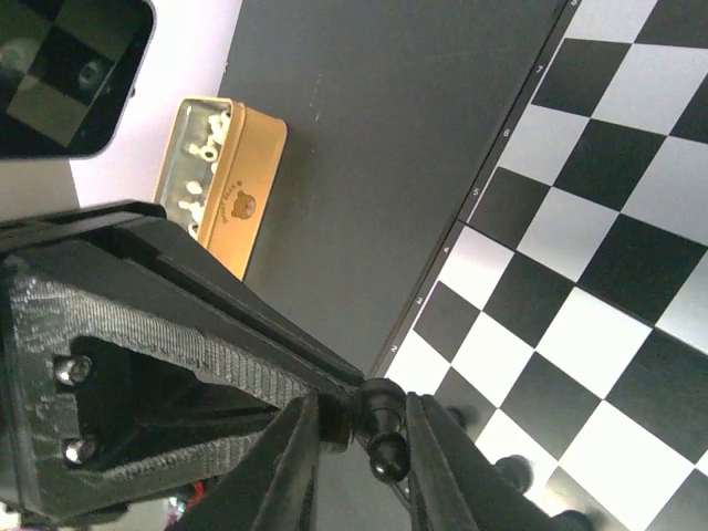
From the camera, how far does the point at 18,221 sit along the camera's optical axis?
0.111 m

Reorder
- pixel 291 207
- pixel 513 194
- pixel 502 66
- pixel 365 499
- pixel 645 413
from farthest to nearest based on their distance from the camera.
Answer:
pixel 291 207 → pixel 365 499 → pixel 502 66 → pixel 513 194 → pixel 645 413

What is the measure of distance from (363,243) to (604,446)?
0.188m

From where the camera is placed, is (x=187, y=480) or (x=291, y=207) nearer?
(x=187, y=480)

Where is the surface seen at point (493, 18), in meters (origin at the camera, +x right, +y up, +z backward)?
(0.084, 0.144, -0.248)

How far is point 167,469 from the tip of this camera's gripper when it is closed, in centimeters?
4.8

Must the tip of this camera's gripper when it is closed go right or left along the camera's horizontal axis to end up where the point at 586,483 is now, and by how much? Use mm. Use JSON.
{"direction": "right", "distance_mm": 86}

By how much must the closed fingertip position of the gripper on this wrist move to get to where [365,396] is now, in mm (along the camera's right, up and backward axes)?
(1, 3, -6)

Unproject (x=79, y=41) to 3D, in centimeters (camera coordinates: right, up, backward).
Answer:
(-5.9, 4.9, -9.3)

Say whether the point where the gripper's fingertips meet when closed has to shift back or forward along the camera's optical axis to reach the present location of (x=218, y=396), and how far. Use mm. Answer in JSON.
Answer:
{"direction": "forward", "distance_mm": 27}

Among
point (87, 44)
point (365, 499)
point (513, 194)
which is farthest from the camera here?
point (365, 499)

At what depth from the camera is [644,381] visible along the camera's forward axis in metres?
0.151

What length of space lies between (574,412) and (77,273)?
173 millimetres

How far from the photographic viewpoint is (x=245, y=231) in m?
0.426

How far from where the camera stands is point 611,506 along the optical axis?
0.501 feet

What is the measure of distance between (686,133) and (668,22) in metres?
0.047

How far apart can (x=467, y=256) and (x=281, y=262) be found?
207 mm

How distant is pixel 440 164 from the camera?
262 mm

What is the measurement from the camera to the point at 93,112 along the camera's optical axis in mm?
107

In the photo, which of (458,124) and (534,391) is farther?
(458,124)

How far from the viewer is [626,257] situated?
0.162 meters

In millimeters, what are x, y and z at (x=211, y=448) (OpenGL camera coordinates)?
(-32, -43, -101)

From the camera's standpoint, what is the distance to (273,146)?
0.414m

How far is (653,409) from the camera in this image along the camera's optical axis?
0.486 feet

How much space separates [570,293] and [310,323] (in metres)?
0.205

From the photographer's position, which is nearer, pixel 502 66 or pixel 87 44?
pixel 87 44
